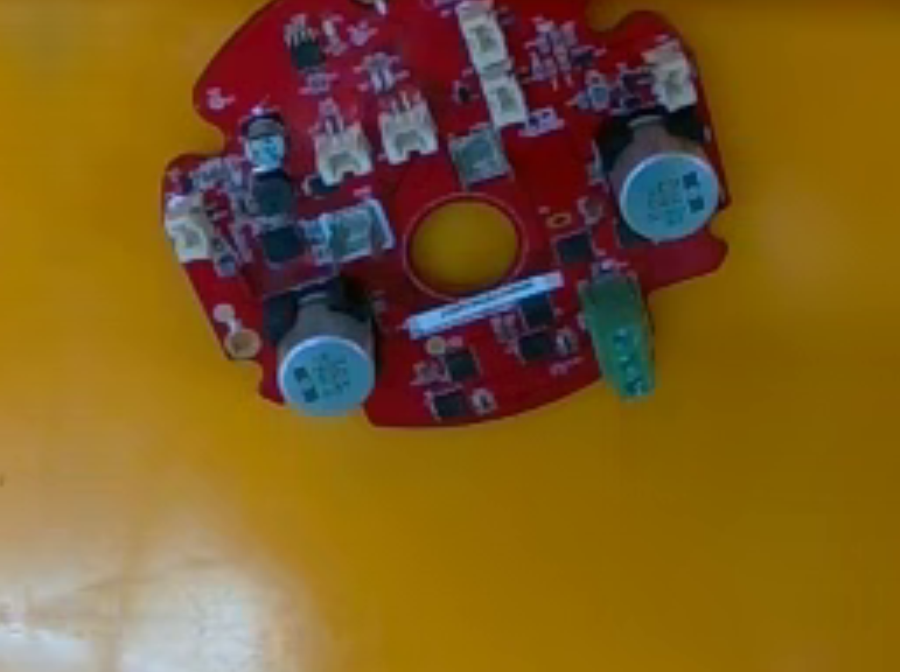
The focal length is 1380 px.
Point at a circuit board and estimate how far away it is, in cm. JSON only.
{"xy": [330, 127], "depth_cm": 22.1}
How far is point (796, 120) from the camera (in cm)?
24.0
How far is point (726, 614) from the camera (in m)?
0.272
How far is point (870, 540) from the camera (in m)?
0.269
